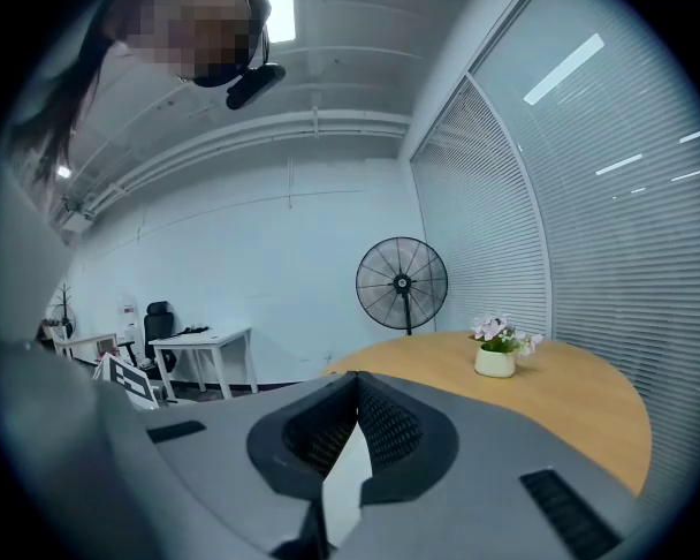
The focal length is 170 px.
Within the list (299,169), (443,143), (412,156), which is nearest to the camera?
(443,143)

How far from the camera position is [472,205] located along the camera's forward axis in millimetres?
979

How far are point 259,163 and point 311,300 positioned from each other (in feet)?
6.007

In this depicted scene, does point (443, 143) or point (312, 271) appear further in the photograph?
point (312, 271)

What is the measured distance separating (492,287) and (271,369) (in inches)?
84.02

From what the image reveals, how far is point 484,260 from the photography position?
3.091 feet

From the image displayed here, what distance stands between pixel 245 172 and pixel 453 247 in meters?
2.439

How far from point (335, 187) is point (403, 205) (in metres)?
0.815

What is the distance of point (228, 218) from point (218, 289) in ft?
2.710

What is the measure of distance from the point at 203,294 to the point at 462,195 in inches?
105.84

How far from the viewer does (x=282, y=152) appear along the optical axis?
6.124ft

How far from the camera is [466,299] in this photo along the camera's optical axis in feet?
3.699

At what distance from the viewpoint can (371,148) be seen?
197.8 cm

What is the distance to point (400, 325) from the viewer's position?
145.4 cm

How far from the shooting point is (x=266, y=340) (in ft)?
5.599

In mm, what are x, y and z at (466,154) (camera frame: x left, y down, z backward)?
(-797, -877, -916)

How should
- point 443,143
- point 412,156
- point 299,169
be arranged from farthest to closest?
point 299,169
point 412,156
point 443,143

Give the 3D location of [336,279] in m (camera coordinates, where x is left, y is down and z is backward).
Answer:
(0.138, -0.006, -1.801)

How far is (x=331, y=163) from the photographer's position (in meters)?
1.907

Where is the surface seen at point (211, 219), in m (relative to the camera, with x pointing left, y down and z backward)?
(1.668, -0.734, -1.739)

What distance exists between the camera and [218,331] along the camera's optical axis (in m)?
1.514

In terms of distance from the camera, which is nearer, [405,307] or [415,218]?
[405,307]
